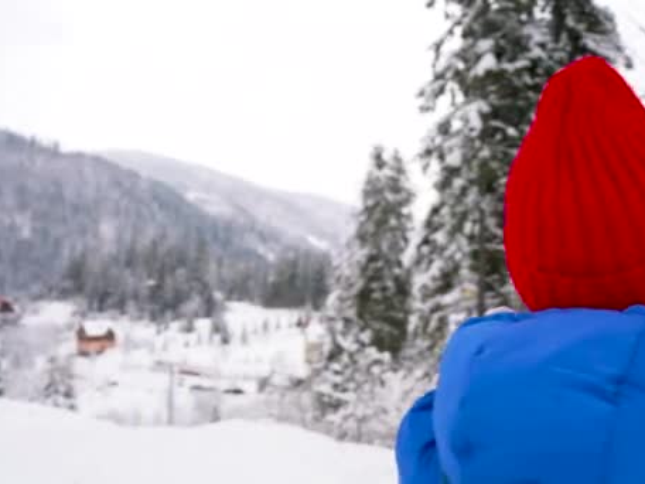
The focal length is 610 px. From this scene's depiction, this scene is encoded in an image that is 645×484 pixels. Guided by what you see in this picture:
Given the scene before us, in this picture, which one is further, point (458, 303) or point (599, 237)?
point (458, 303)

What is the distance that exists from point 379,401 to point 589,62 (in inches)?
924

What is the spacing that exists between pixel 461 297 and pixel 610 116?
12.0 m

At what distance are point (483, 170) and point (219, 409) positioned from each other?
47861 millimetres

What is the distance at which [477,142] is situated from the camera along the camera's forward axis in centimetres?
1182

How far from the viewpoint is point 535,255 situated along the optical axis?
1217 millimetres

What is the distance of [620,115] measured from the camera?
3.91ft

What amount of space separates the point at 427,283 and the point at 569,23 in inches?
239

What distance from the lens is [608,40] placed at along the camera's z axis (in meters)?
12.1

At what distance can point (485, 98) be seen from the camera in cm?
1175

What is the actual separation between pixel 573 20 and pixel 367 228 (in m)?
14.9

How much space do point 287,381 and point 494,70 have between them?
112ft

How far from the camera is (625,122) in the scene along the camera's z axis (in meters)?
1.19

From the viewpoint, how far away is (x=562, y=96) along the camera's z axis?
123cm

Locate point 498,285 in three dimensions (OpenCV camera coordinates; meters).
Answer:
(3.67, 0.90, 12.47)

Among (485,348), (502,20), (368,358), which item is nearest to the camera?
(485,348)

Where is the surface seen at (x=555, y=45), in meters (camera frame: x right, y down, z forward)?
(4.62, -3.89, 11.84)

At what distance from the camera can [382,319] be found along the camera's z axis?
84.1 feet

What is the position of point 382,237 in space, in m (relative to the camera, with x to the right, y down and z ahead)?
(2.58, -0.21, 25.86)

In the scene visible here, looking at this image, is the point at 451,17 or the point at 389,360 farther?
the point at 389,360

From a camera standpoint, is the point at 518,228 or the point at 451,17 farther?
the point at 451,17

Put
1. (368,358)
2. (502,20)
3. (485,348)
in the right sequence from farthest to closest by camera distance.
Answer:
(368,358)
(502,20)
(485,348)

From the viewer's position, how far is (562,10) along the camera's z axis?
40.0ft
